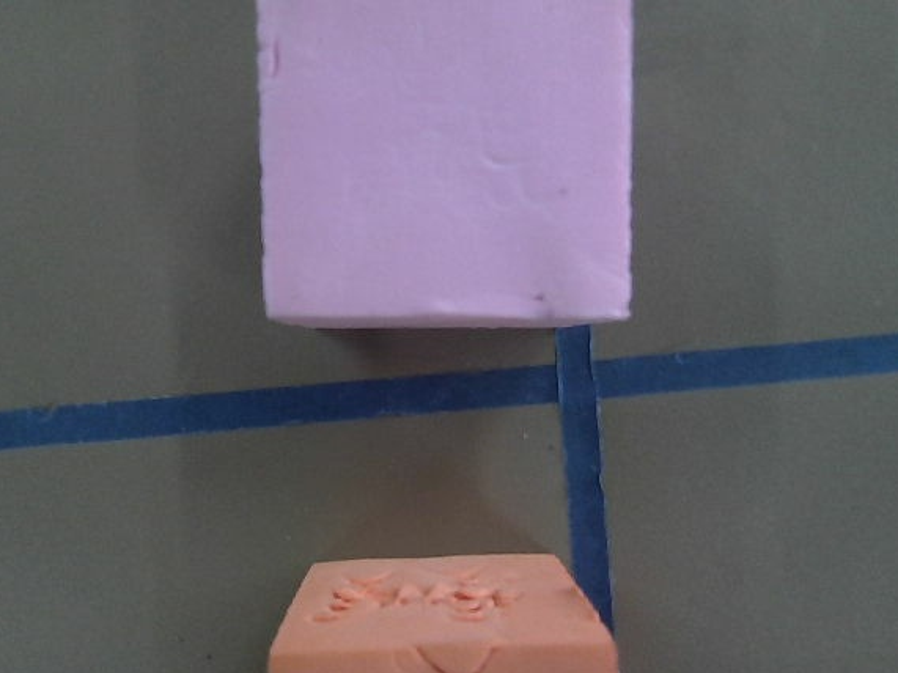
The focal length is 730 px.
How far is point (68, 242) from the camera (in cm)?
18.0
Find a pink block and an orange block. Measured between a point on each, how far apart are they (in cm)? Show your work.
Pink block: pixel (445, 158), depth ≈ 12.2 cm
Orange block: pixel (442, 653), depth ≈ 11.9 cm
Gap in the image plane ≈ 8.2 cm
Depth gap = 12.2 - 11.9 = 0.3 cm
Distance = √(gap in the image plane² + depth gap²) = √(8.2² + 0.3²) = 8.2 cm
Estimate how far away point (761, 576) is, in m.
0.186
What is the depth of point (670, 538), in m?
0.186
